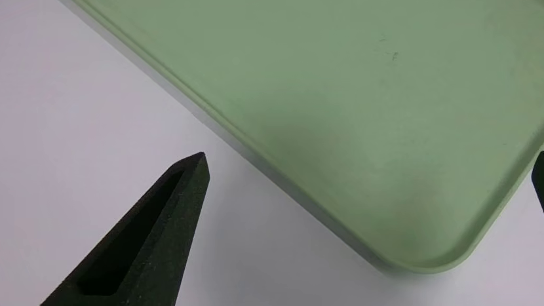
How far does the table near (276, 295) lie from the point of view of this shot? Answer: Roughly 21.8 centimeters from the viewpoint.
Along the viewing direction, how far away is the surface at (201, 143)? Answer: Its depth is about 25.7 centimeters.
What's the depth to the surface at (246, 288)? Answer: It's 22.1 centimeters away.
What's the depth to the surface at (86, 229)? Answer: I'd say 24.0 centimeters.
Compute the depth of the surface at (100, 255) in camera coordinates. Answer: 8.5 centimeters or so.
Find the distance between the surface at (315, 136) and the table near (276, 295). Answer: Somewhere around 9.4 centimeters.
